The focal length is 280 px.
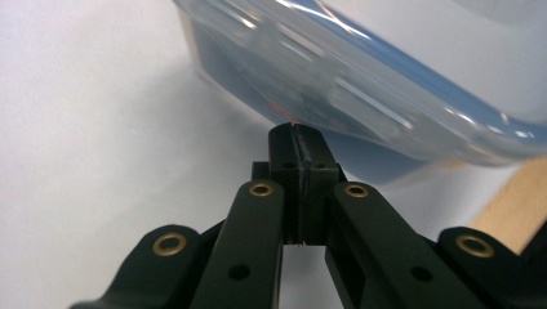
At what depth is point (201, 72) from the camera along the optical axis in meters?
0.131

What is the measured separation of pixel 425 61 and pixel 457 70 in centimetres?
1.9

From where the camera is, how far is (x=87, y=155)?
0.111 meters

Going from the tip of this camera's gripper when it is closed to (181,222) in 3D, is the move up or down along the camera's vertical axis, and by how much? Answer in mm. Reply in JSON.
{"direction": "down", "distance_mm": 24}

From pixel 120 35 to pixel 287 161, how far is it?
108mm

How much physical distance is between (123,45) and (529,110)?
0.688ft

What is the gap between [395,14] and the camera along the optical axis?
161 millimetres

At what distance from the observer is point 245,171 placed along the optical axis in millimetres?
117

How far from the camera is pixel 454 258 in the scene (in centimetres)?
5.7

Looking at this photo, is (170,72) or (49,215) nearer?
(49,215)

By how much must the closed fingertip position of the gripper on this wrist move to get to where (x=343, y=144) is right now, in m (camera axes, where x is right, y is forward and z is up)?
(0.020, 0.006, 0.006)

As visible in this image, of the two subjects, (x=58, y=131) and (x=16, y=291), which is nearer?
(x=16, y=291)

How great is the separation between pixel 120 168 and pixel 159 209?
0.023 m

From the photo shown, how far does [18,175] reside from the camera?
10.5cm

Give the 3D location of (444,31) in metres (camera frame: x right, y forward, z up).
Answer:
(0.100, 0.162, 0.072)

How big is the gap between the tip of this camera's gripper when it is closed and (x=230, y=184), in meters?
0.029

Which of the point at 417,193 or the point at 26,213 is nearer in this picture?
the point at 26,213

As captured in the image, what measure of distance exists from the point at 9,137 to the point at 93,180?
0.126 ft

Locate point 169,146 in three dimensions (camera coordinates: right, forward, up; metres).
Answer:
(-0.043, 0.117, 0.004)

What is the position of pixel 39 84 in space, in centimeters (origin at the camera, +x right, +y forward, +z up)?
(-10.1, 11.9, 3.0)

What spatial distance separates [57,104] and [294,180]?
0.107 m

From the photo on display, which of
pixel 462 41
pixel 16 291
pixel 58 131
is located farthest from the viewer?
pixel 462 41

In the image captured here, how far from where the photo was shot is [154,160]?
114 mm

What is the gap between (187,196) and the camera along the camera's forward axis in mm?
110

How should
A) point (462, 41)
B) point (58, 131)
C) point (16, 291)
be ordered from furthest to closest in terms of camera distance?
1. point (462, 41)
2. point (58, 131)
3. point (16, 291)

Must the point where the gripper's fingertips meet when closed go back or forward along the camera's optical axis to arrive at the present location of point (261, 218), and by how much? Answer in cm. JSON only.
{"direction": "back", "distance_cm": 4.6}

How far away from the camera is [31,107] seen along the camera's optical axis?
0.378ft
